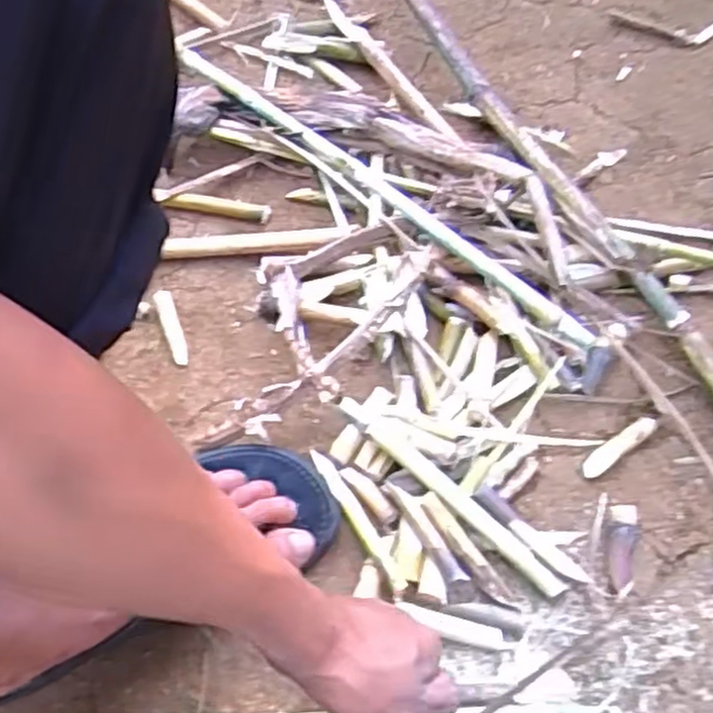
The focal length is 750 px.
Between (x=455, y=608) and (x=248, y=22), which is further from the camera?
(x=248, y=22)

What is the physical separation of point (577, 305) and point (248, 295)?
0.889 feet

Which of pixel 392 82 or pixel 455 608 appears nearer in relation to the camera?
pixel 455 608

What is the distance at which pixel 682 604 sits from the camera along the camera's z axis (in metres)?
0.542

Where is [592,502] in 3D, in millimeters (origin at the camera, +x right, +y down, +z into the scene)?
(172, 106, 570)

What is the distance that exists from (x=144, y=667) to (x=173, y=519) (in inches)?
11.07

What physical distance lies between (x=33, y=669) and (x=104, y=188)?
323 mm

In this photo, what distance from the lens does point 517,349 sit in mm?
603

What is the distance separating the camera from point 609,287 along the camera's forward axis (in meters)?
0.637

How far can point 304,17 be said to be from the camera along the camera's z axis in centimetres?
78.4

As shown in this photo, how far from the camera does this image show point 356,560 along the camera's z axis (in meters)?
0.551

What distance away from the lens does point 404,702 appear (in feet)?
1.337

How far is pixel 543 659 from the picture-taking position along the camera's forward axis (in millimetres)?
525

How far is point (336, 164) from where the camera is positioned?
65.5 centimetres

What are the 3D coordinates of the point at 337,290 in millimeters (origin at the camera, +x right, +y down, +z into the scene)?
(-17, -56, 635)

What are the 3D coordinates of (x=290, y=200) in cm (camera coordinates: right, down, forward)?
(-6.1, -14.4, 68.6)

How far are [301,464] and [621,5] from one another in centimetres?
58.9

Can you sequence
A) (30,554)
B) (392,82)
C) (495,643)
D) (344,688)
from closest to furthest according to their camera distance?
(30,554) < (344,688) < (495,643) < (392,82)

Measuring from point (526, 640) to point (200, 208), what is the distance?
440mm

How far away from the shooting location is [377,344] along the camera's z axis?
60.5cm

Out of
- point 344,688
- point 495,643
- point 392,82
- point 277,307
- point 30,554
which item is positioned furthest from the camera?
point 392,82

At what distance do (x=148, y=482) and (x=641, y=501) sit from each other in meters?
0.410
